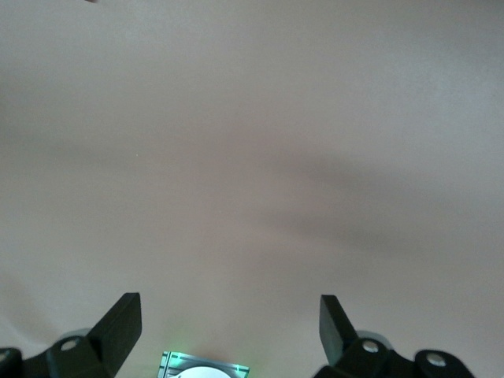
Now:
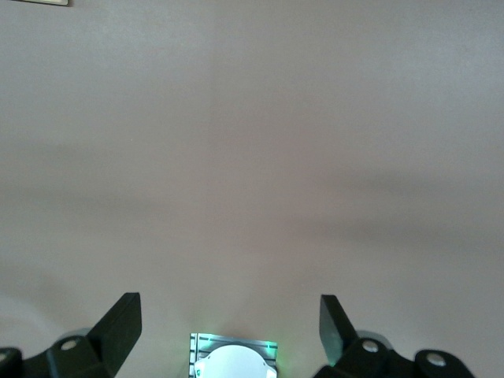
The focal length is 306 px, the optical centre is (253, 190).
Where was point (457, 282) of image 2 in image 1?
[423, 329]
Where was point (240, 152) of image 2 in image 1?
[250, 186]
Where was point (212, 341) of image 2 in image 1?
[183, 359]
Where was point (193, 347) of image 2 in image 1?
[163, 364]
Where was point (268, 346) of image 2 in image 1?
[238, 369]
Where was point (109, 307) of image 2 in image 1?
[80, 317]
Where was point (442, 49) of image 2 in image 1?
[458, 126]
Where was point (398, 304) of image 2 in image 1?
hidden
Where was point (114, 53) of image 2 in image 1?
[135, 64]
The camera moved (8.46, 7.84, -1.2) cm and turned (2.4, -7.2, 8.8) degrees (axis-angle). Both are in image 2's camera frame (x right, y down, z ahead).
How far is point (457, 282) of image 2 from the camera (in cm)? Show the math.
In image 1: (423, 329)
Lens distortion: small
Corrected for the turn = (423, 329) rotated by (-2.4, 7.2, -8.8) degrees = (505, 324)
Disparity in x = 505 - 457 = 48 px
Pixels from centre = 505 - 253 = 252 px
Depth = (focal length × move right - pixels from centre × move ahead) / disparity = (306 × 8.46 - 252 × (-1.2)) / 48 = (2588.76 - (-302.4)) / 48 = 2891.16 / 48 = 60.2 cm
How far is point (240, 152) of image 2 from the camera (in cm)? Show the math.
In image 1: (250, 186)
Lens distortion: small
Corrected for the turn = (250, 186) rotated by (-2.4, 7.2, -8.8) degrees = (289, 196)
Disparity in x = 289 - 240 = 49 px
Pixels from centre = 289 - 253 = 36 px
Depth = (focal length × move right - pixels from centre × move ahead) / disparity = (306 × 8.46 - 36 × (-1.2)) / 49 = (2588.76 - (-43.2)) / 49 = 2631.96 / 49 = 53.7 cm
